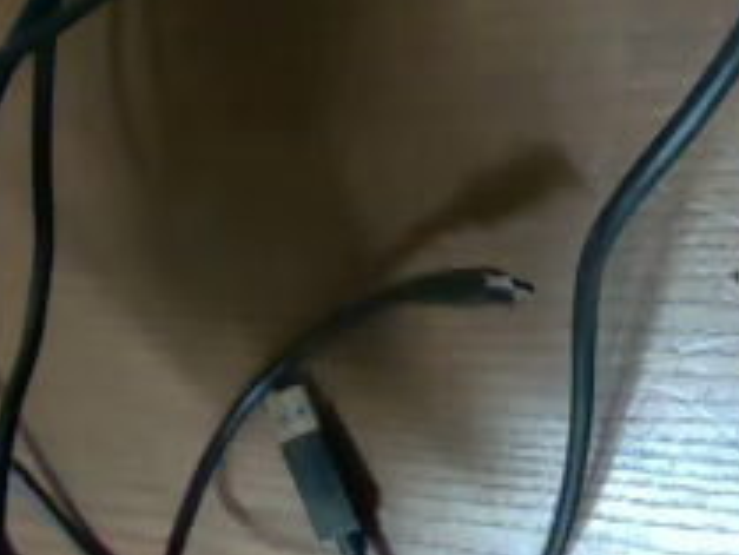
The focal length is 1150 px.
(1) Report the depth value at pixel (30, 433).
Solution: I'd estimate 34.2 centimeters.
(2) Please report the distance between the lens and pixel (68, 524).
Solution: Maybe 34.2 centimeters.
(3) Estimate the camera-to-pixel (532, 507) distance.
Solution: That's 27.1 centimeters.
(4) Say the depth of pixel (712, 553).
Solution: It's 25.3 centimeters away.
